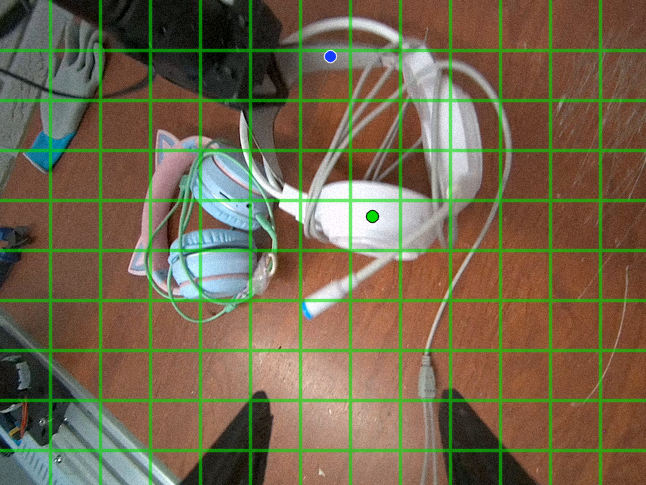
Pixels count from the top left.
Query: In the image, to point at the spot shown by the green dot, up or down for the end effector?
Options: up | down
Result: up
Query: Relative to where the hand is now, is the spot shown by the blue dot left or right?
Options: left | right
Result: left
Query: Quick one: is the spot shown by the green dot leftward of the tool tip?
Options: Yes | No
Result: No
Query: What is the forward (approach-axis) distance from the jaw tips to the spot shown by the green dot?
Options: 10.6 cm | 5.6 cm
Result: 10.6 cm
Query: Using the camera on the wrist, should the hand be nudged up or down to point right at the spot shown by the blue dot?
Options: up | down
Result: up
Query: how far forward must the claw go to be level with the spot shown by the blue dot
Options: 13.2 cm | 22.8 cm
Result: 22.8 cm
